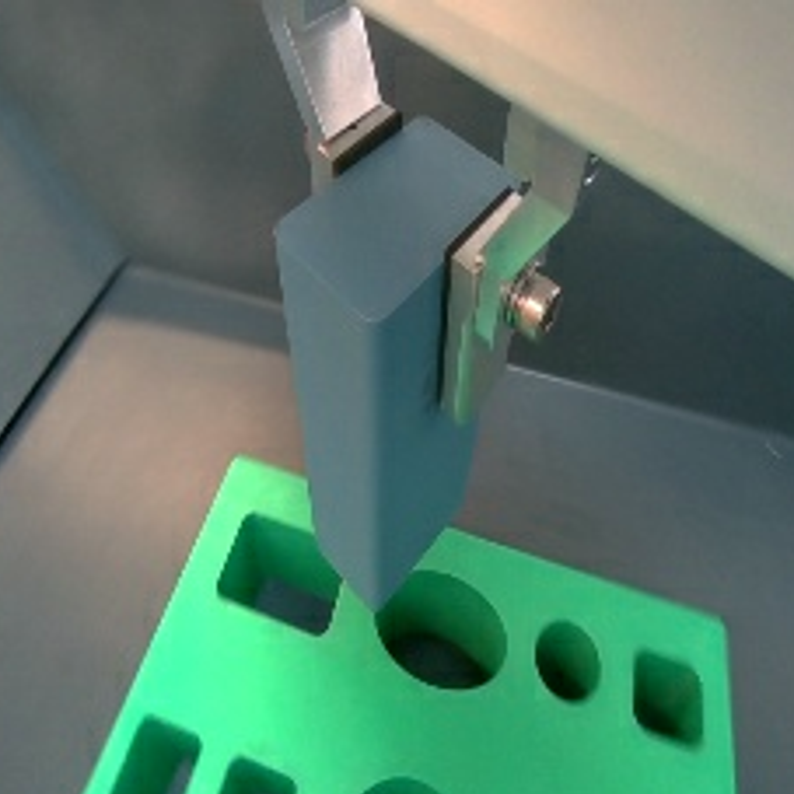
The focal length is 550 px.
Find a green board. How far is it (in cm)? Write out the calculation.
Pixel: (578, 743)
Endpoints: (138, 678), (725, 678)
Apparent span = 725 - 138 = 587 px
Actual span: about 23.9 cm
Depth = focal length * actual span / apparent span = 550 * 23.9 / 587 = 22.4 cm
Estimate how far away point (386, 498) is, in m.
0.146
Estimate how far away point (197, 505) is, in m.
0.318
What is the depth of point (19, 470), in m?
0.328
